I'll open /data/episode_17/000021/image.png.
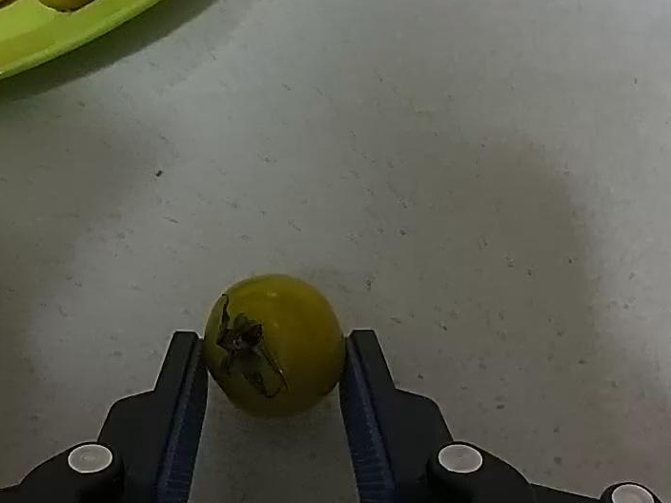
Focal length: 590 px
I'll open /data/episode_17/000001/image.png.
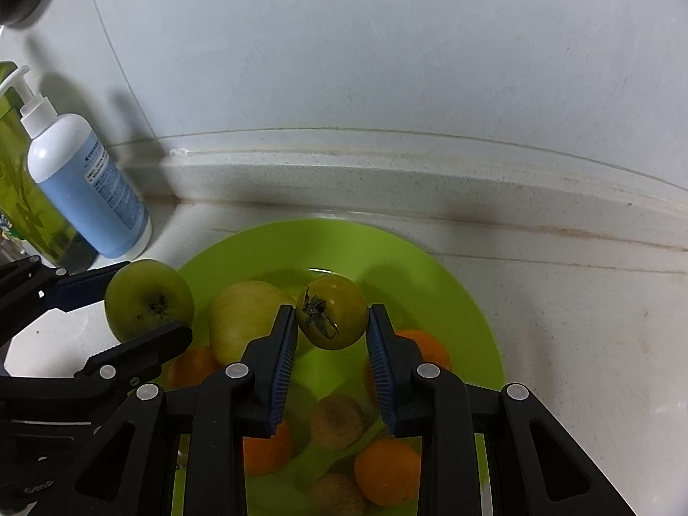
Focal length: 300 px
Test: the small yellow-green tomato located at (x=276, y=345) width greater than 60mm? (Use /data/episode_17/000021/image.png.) no
